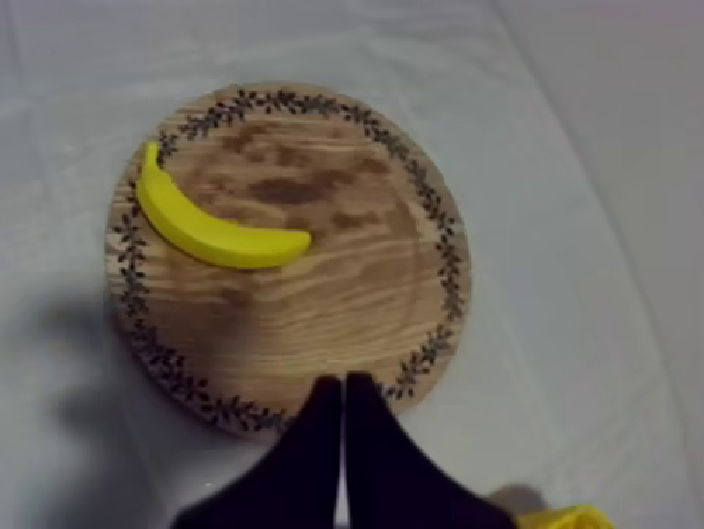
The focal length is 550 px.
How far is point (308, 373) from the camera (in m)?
0.41
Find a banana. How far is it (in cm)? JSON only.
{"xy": [224, 242], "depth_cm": 37.3}
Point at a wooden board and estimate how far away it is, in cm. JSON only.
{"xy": [285, 156], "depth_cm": 44.5}
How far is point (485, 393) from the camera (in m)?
0.46
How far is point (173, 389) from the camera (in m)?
0.36
